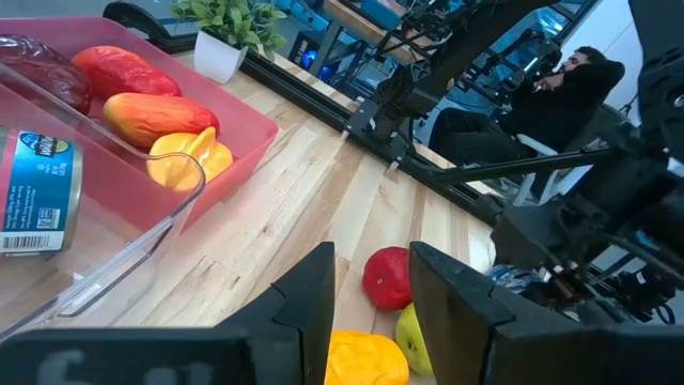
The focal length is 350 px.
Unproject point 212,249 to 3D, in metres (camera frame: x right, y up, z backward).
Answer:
(-0.125, -0.051, -0.327)

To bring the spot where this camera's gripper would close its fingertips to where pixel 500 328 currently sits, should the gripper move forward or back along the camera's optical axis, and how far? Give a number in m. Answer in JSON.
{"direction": "back", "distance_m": 0.052}

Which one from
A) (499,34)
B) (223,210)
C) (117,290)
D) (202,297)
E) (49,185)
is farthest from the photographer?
(499,34)

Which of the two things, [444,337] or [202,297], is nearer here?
[444,337]

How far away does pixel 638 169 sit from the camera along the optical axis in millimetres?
277

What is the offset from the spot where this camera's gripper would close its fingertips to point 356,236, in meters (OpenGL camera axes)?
(0.006, -0.033, -0.337)

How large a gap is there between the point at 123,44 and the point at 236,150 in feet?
0.600

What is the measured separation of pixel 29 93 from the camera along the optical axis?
25.5 centimetres

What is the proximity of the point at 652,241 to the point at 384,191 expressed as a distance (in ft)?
1.152

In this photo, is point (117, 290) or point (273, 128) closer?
point (117, 290)

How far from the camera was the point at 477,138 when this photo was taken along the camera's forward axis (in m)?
2.175

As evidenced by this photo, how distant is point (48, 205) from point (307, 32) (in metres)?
2.481

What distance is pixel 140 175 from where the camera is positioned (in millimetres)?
268

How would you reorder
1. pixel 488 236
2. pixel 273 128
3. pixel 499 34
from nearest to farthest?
1. pixel 273 128
2. pixel 499 34
3. pixel 488 236

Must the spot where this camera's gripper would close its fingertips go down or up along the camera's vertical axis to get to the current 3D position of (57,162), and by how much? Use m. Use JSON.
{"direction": "up", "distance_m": 0.040}

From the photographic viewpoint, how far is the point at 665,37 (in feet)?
0.919

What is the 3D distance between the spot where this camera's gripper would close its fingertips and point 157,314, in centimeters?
22.5

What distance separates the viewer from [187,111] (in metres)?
0.368

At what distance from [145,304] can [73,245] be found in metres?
0.075

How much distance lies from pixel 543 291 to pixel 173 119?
0.401 m

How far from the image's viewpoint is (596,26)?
11.279 ft

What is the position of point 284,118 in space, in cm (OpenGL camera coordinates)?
(-10.1, 13.2, -58.8)

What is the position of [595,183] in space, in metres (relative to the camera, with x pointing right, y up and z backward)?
(0.220, 0.011, -0.299)

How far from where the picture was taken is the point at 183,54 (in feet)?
1.885

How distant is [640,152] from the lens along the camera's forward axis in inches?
11.04

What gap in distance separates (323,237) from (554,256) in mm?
238

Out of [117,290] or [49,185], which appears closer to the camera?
[49,185]
